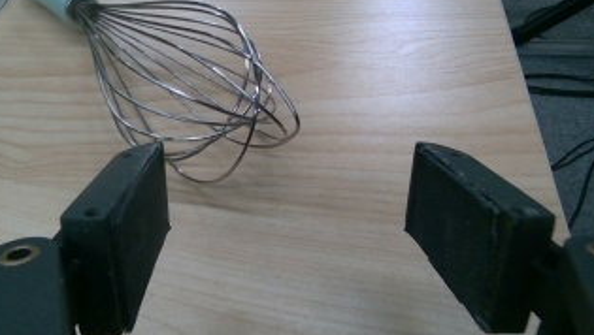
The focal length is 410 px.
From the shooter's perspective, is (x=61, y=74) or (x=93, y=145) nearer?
(x=93, y=145)

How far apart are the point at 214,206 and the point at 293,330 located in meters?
0.053

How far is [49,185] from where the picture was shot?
0.158 m

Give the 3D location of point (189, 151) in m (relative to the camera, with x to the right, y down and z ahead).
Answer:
(-0.044, -0.007, 0.165)

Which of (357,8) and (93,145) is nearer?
(93,145)

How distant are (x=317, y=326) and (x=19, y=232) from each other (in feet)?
0.371

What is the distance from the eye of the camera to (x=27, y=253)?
64mm

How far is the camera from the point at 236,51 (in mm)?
207

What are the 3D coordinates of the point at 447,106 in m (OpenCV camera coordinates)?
(0.063, -0.026, 0.178)

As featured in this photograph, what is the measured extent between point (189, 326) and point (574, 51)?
1698 mm

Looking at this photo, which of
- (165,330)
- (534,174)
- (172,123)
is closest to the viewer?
(165,330)

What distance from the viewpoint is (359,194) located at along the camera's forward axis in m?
0.151

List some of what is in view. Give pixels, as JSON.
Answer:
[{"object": "wire whisk", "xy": [178, 74]}]

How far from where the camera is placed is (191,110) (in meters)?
0.184

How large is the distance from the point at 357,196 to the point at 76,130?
128mm

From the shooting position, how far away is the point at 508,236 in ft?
0.231

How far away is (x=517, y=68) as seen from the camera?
0.192 meters

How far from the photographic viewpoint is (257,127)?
17.6cm
